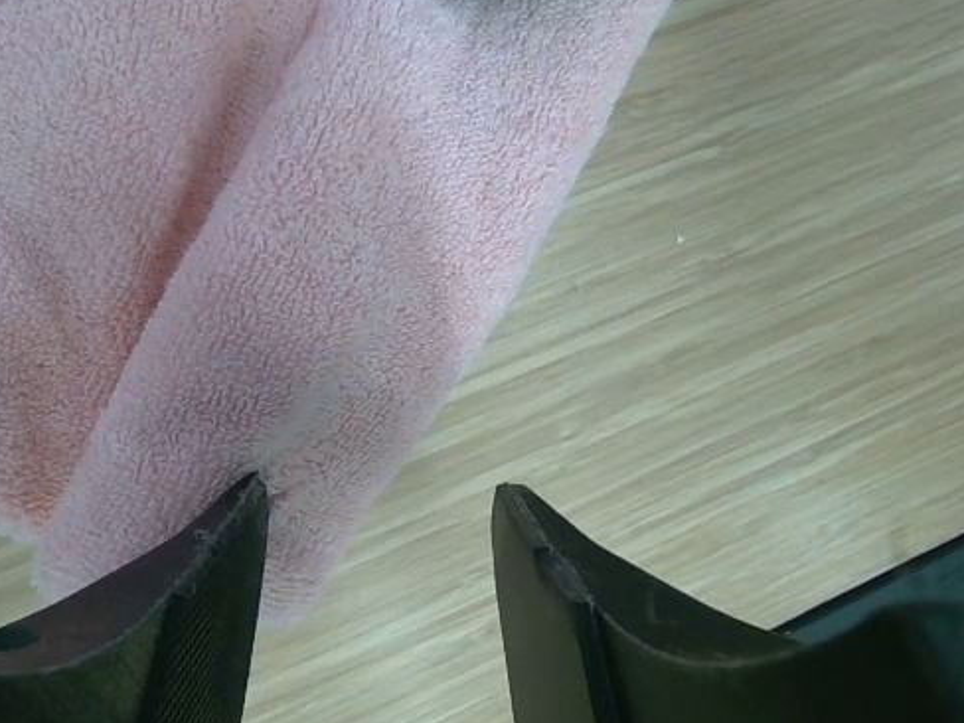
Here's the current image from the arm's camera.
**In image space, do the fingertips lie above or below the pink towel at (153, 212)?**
below

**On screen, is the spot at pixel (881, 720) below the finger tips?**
yes

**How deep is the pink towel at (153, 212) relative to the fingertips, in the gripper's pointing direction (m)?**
0.039

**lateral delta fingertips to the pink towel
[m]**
0.043 to the left

